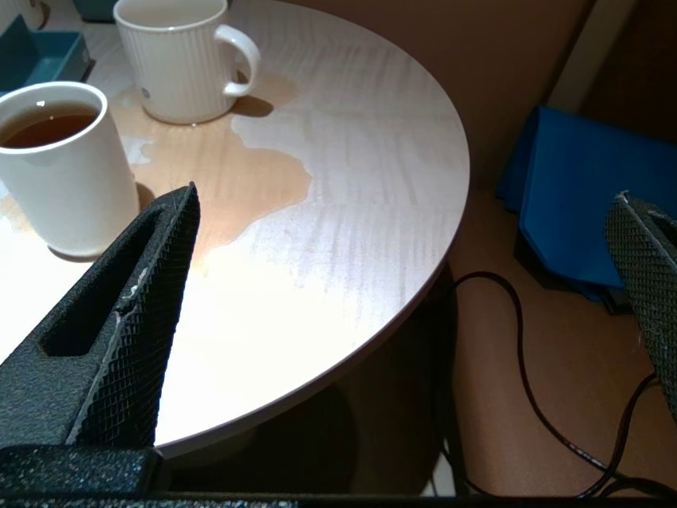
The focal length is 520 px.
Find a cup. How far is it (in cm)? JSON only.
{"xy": [179, 34], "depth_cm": 40.5}
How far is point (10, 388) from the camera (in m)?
0.069
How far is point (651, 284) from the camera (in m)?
0.099
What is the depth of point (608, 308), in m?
0.663
